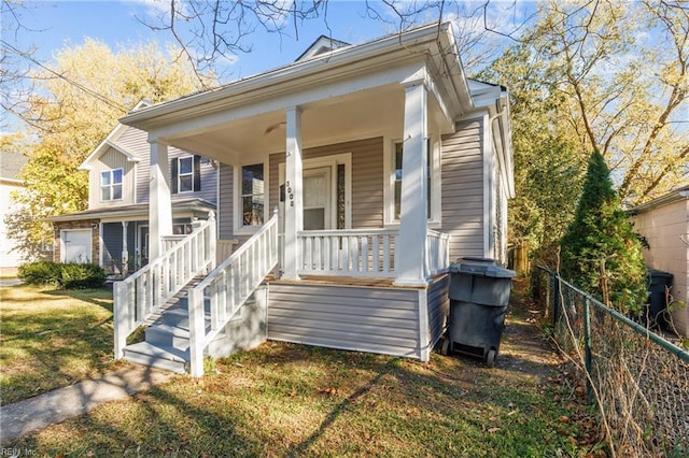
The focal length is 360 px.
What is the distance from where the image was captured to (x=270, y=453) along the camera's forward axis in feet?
8.29

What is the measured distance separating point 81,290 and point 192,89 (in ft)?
44.6

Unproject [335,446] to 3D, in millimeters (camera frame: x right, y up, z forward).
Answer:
(-66, -1584, 2598)

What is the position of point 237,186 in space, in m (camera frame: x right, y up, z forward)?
(-2.46, 0.98, 8.23)

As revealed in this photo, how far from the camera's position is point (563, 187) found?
39.2 feet

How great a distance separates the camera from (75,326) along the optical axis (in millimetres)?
6246

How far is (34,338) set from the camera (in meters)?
5.50

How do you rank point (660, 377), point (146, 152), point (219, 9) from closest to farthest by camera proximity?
point (660, 377)
point (219, 9)
point (146, 152)

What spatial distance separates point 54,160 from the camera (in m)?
17.9

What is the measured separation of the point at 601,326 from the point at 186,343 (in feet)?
14.3

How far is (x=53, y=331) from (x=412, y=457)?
247 inches

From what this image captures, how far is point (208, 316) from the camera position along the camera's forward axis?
4.66 meters

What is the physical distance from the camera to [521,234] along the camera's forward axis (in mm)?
15047

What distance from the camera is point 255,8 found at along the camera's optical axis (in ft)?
9.89

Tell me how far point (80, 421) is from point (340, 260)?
3116mm

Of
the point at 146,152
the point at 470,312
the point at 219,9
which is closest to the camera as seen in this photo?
the point at 219,9

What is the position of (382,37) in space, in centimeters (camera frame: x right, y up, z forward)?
(45, 228, 425)

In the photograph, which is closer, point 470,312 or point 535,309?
point 470,312

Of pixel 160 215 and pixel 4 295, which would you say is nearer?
pixel 160 215

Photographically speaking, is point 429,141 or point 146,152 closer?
point 429,141

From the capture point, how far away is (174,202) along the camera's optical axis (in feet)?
43.0

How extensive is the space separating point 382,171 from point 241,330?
372cm

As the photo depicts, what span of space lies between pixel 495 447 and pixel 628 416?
0.90m
